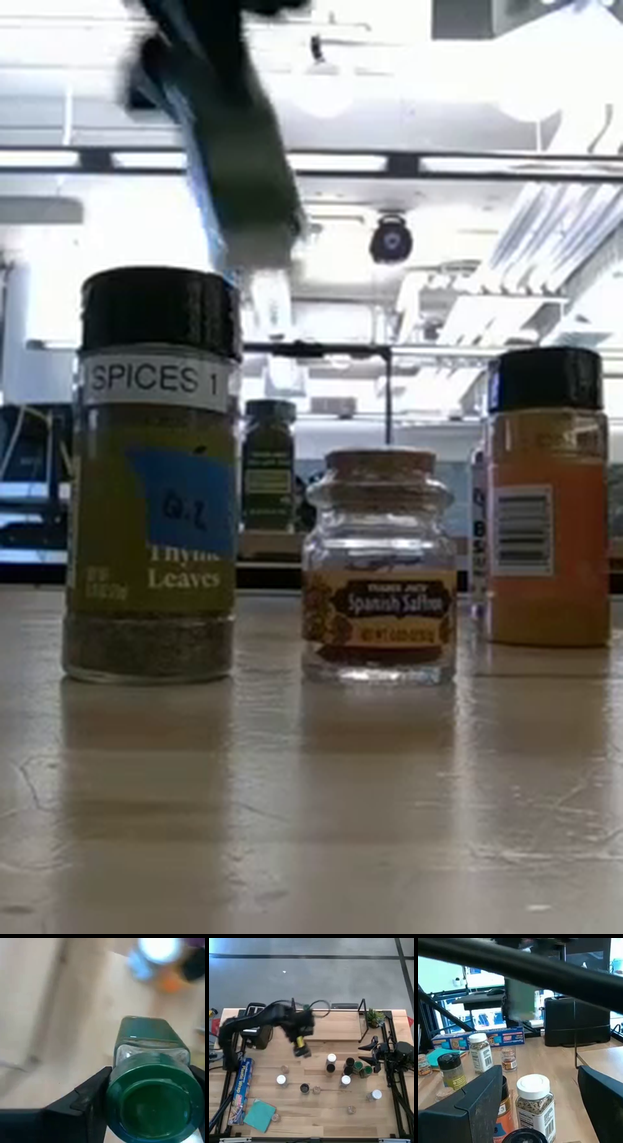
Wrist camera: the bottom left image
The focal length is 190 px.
Operator: Is the spot at x=85, y=1074 nearer to the camera than the green-capped spice jar at x=153, y=1082, or the other way round?
Robot: green-capped spice jar at x=153, y=1082
Operator: Based on this photo, what's the distance between the green-capped spice jar at x=153, y=1082 and the spot at x=2, y=1030 in millimeters?
Robot: 274
Operator: Calculate the distance from the spot at x=186, y=968 to the spot at x=169, y=1087. Give it in millimeters.
Robot: 217
Operator: I need to know: is the spot at x=177, y=1060 over 200 millimeters from the camera? Return a boolean.
Robot: false
Operator: Depth estimate for the spot at x=186, y=968, please. Give it in millimeters.
Robot: 233
